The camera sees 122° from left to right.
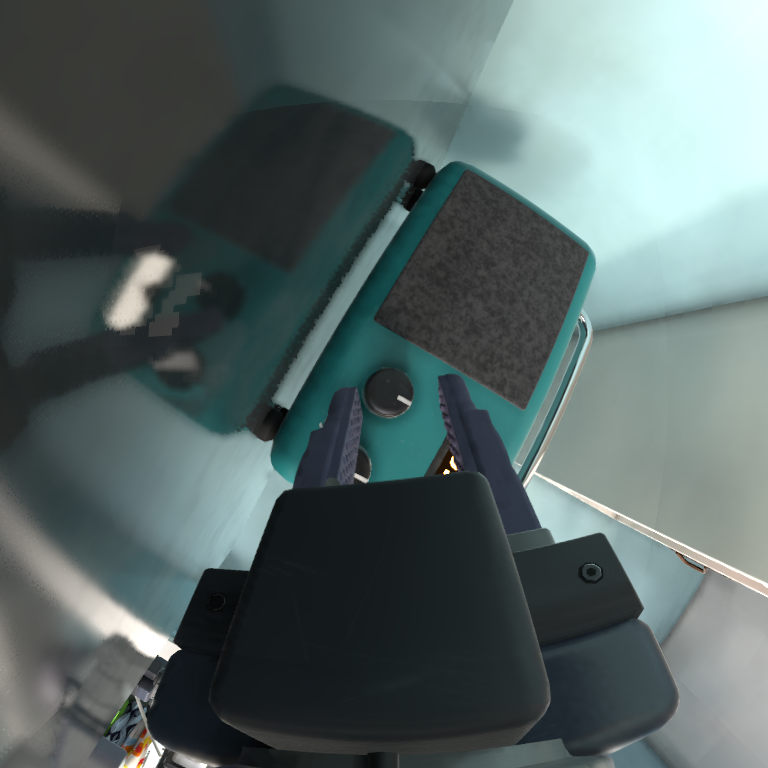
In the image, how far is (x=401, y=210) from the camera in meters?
0.264

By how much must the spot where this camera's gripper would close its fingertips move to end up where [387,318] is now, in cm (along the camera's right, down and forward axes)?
(-0.5, -4.4, 3.7)

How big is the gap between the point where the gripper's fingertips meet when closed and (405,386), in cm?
2.3

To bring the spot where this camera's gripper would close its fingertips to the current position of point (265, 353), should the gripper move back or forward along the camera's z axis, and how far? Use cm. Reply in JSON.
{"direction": "back", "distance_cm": 2.8}

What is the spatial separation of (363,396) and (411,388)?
1.03 inches

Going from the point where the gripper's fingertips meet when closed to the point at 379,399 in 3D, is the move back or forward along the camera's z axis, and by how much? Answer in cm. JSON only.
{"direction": "forward", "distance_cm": 2.0}

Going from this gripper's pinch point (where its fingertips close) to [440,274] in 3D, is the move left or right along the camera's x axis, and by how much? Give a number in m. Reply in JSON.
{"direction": "right", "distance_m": 0.027}

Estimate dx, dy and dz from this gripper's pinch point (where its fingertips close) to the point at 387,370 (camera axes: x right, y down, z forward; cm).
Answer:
(-0.5, -1.3, 2.1)

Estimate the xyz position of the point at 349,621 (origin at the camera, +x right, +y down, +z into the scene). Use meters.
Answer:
(-0.003, 0.023, 0.030)

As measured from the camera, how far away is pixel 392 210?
0.227 m

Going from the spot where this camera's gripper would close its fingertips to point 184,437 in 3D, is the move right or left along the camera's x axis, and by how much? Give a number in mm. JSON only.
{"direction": "left", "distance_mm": 68}

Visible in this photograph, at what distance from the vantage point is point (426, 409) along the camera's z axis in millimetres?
207

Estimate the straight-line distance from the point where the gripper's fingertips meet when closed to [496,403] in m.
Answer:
0.075

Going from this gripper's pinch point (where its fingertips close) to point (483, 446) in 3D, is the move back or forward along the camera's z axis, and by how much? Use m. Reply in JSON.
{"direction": "back", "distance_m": 0.062}

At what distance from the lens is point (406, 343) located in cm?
20.8

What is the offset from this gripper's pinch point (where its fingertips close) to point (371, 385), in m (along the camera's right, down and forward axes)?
(-0.014, -0.005, 0.020)

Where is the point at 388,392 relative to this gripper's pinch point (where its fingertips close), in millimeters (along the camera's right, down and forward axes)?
(-5, -2, 21)

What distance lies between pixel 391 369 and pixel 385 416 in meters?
0.025

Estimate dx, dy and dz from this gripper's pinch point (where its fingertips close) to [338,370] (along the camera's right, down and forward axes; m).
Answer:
(-0.033, -0.014, 0.036)

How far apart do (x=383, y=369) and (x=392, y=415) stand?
0.025 meters
